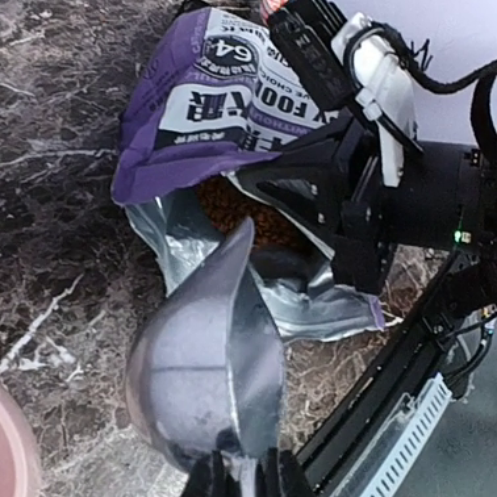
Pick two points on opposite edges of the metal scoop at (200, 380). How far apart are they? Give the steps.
Actual size ≈ 4.0 cm
Endpoints: (126, 380), (283, 380)
Size in the image = 283 - 126 = 157 px
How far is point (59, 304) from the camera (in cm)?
33.6
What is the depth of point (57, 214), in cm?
36.5
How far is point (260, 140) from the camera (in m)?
0.33
